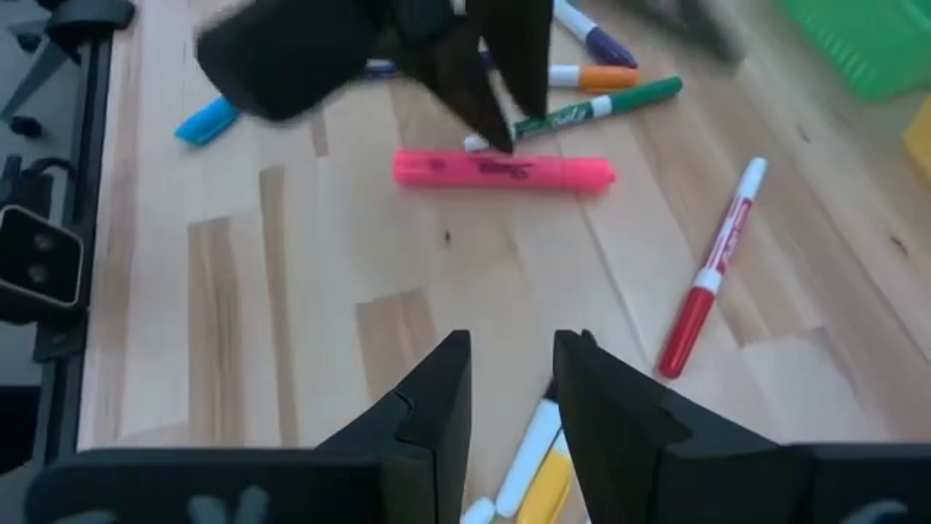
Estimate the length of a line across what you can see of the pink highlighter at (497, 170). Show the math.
Physical span ≈ 12.1 cm
Edges: (393, 166), (615, 175)
Span in the image = √((615 − 393)² + (175 − 166)²) = 222 px
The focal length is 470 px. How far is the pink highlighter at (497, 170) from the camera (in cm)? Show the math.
Distance = focal length × physical span / span in the image = 470 × 12.1 / 222 = 25.6 cm
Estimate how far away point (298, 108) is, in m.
0.132
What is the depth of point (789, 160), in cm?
26.6
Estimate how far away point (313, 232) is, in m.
0.265
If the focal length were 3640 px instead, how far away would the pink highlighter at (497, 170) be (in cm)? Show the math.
Distance = focal length × physical span / span in the image = 3640 × 12.1 / 222 = 198.4 cm
